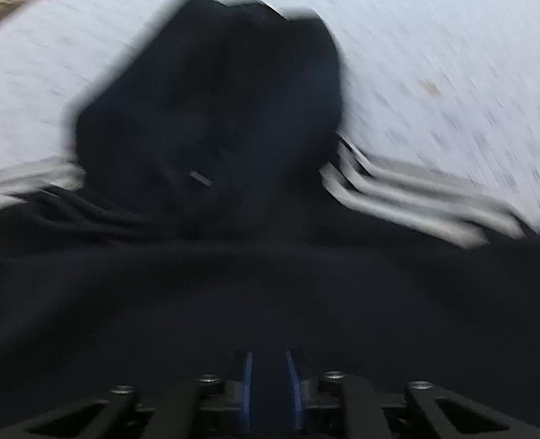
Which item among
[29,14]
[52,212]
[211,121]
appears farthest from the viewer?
[29,14]

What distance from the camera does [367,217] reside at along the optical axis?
0.249 metres

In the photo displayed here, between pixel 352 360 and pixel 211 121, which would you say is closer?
pixel 352 360

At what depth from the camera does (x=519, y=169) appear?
30.6cm

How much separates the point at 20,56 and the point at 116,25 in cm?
16.1

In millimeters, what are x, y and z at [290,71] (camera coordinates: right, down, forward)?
(17, -124, 313)

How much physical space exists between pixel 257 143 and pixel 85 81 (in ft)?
0.875

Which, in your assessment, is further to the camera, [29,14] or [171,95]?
[29,14]

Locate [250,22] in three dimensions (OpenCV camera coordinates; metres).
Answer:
(-0.017, -0.189, 0.342)

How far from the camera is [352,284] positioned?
183mm

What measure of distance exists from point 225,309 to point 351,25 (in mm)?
475

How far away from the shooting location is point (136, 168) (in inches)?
10.20

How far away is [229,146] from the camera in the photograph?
284 mm

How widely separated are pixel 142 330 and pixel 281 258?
75 millimetres

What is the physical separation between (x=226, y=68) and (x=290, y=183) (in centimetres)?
13.6

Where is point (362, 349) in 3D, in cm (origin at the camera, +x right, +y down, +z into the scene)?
(4.2, 5.8, 16.7)

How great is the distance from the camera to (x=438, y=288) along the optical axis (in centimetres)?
18.2

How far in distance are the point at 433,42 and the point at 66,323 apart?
54.4 centimetres

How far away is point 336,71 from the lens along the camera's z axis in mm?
325

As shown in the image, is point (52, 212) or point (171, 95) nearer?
point (52, 212)

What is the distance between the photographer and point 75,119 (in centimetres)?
27.1

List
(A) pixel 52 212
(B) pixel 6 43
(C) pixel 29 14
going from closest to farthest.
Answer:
1. (A) pixel 52 212
2. (B) pixel 6 43
3. (C) pixel 29 14

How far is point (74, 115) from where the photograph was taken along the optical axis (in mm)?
274
